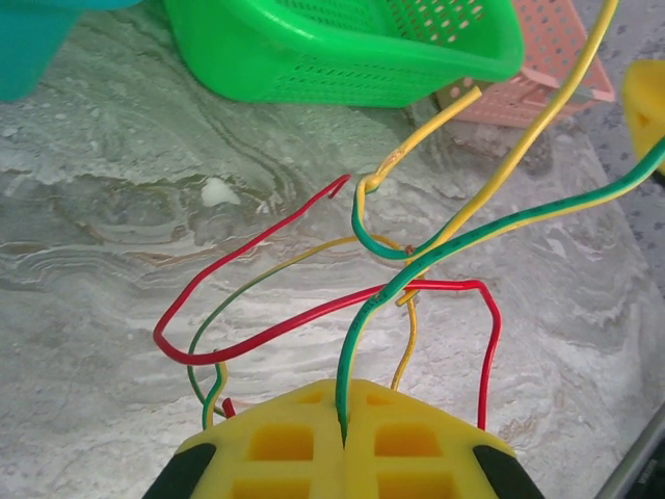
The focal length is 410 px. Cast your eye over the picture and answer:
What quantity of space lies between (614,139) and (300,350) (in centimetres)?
64.5

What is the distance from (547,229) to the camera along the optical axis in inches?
16.97

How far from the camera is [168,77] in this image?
0.776 ft

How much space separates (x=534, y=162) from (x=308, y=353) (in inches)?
14.79

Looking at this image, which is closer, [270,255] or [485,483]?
[485,483]

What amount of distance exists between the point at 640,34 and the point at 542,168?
0.31m

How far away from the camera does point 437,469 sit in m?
0.06

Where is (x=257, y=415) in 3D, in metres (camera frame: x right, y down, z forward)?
(-0.015, 0.030, 0.073)

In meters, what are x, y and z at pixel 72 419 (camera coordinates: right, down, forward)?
(-0.106, 0.068, 0.161)

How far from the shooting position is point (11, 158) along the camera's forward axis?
179 millimetres

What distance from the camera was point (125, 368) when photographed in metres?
0.18

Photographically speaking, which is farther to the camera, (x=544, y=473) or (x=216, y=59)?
(x=544, y=473)

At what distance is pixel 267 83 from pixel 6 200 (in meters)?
0.14

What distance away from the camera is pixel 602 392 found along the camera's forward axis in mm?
388

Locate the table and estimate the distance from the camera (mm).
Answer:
(125, 260), 192 mm

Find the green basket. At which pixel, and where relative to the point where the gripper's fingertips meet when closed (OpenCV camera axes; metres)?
(343,83), offset (0.002, -0.138, 0.160)

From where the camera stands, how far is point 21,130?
18.5 centimetres

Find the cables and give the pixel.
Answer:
[442, 283]

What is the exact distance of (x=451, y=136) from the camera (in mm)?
385

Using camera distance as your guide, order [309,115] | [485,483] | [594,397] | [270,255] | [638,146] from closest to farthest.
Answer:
1. [485,483]
2. [638,146]
3. [270,255]
4. [309,115]
5. [594,397]
